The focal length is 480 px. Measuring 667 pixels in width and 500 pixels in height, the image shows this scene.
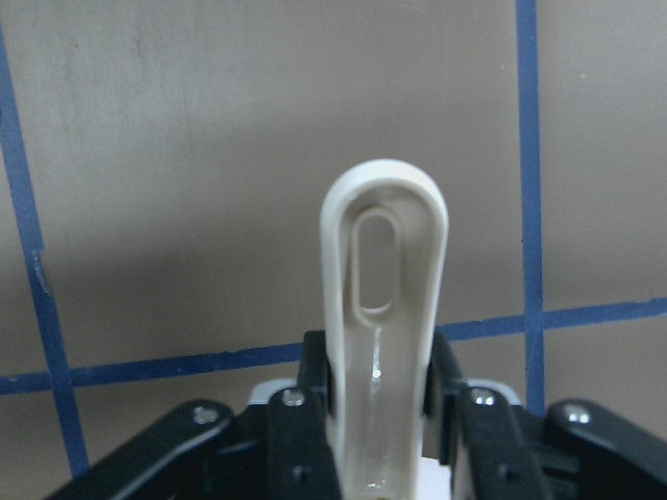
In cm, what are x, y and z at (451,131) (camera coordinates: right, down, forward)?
(5.4, -5.6, 23.1)

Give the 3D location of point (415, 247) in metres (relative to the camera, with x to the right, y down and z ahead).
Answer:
(0.023, 0.000, 0.143)

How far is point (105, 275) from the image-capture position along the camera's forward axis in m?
0.23

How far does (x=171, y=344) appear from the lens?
0.24 m

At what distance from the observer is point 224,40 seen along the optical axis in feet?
0.71

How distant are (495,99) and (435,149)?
0.121 feet

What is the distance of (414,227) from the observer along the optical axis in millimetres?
140

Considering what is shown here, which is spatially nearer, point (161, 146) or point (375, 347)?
point (375, 347)

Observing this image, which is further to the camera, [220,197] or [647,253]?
[647,253]

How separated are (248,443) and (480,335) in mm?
172

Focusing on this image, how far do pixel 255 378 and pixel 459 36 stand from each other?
19.3cm

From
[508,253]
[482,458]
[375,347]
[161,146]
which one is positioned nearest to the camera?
[482,458]

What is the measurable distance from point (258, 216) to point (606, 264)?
177mm

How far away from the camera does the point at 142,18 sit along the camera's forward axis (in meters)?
0.21

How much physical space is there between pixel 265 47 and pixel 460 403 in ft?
0.58

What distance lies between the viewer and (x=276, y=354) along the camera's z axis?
0.24 meters

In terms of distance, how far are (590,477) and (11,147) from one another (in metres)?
0.25

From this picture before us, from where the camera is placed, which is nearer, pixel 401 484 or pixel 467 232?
pixel 401 484

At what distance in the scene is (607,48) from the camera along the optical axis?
231 millimetres

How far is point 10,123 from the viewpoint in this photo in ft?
0.71

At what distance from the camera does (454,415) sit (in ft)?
0.37

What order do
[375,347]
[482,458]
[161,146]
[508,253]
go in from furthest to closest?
[508,253] → [161,146] → [375,347] → [482,458]

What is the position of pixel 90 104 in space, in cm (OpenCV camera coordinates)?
(-11.1, -6.5, 21.6)
